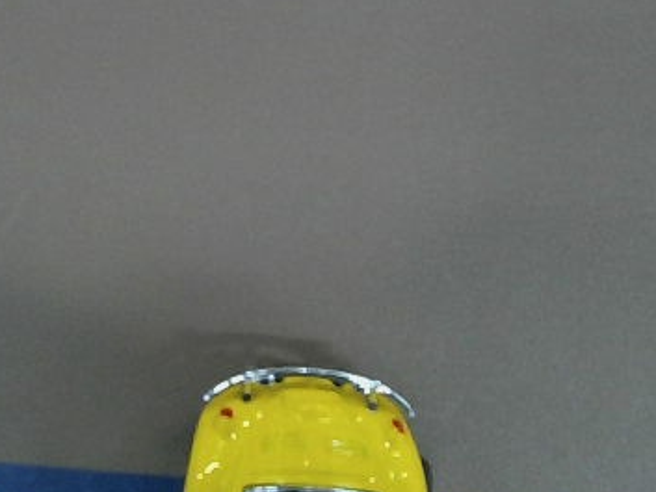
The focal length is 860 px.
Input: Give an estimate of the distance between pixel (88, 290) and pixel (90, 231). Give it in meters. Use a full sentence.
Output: The distance of pixel (88, 290) from pixel (90, 231) is about 0.013 m.
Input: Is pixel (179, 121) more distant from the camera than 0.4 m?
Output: nope
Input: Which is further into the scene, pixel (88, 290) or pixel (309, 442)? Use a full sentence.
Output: In this photo, of pixel (88, 290) and pixel (309, 442), the more distant one is pixel (88, 290).
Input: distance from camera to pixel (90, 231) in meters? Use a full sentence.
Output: The distance from the camera to pixel (90, 231) is 0.177 m.
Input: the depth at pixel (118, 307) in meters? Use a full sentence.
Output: Pixel (118, 307) appears at a camera distance of 0.177 m.
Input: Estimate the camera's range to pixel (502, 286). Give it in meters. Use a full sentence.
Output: Pixel (502, 286) is at a depth of 0.188 m.
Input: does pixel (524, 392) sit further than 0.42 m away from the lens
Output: nope
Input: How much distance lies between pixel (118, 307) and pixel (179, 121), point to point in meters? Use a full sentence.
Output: The actual distance between pixel (118, 307) and pixel (179, 121) is close to 0.042 m.
